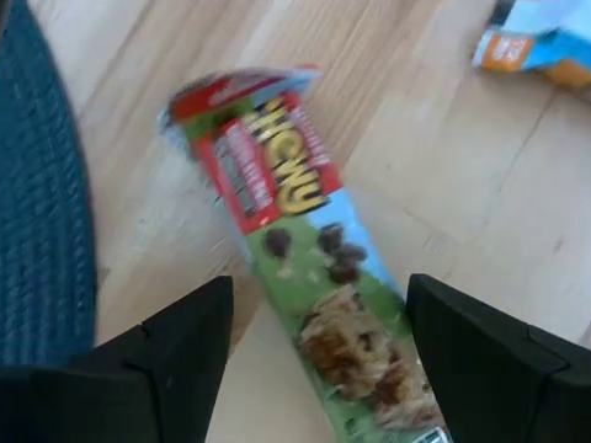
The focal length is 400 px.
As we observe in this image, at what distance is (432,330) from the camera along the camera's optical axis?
3.57 inches

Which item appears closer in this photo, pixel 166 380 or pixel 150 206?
pixel 166 380

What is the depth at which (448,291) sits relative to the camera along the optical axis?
0.307 feet

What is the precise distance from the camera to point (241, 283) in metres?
0.119

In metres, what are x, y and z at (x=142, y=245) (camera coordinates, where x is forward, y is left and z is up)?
(0.118, 0.046, -0.007)

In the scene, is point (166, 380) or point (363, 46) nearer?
point (166, 380)

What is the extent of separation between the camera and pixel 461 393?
3.15 inches

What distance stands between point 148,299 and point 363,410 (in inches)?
2.69

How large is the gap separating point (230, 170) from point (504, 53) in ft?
0.285

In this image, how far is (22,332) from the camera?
0.115m

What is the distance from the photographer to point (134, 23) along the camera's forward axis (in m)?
0.122

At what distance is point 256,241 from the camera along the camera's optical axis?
0.103m

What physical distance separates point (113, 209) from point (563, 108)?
141 mm

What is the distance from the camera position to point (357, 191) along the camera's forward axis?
0.121m

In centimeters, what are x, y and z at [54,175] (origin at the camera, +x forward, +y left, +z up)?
(11.7, 7.2, 1.4)

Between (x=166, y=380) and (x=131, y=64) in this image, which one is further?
(x=131, y=64)

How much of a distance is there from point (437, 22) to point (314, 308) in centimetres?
9.5

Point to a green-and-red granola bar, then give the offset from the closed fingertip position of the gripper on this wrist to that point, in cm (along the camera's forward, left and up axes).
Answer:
(303,240), offset (-0.7, 0.6, 1.5)
